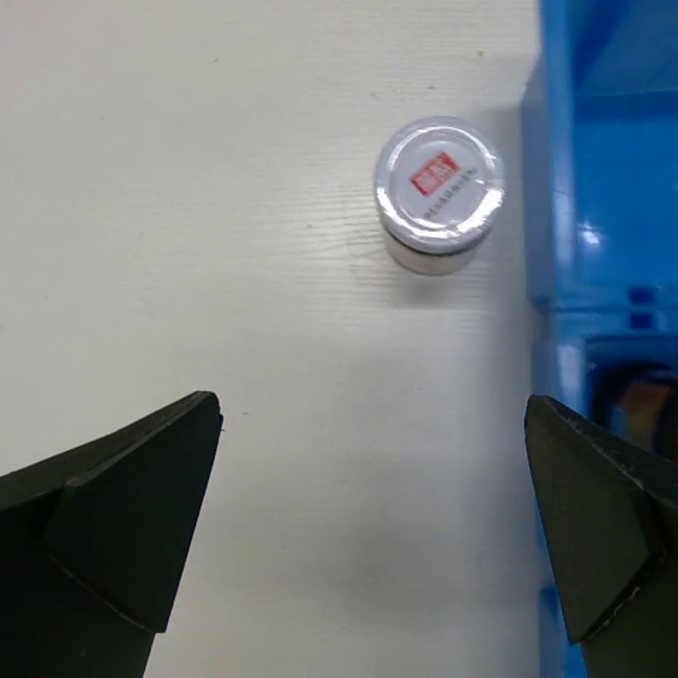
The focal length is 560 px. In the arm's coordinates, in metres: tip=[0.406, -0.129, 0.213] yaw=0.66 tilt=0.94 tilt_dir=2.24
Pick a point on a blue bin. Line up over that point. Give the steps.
Blue bin: pixel (668, 254)
Where the gripper would land: (384, 388)
Offset right in the image ≈ 0.174 m
Offset up in the image ≈ 0.082 m
Image right, in the arm's axes = (cos(yaw), sin(yaw)) = (cos(0.66), sin(0.66)) = (0.790, 0.613)
Image up, in the arm's axes = (-sin(yaw), cos(yaw)) = (-0.613, 0.790)
Move = offset right × image right + offset up × image up = 0.174 × (0.790, 0.613) + 0.082 × (-0.613, 0.790) = (0.087, 0.171) m
Goal = tip + move = (0.406, -0.129) + (0.087, 0.171) = (0.493, 0.042) m
Distance to move = √(0.087² + 0.171²) = 0.192 m
Already lined up (within 0.02 m)? 0.192 ≥ 0.02, so no
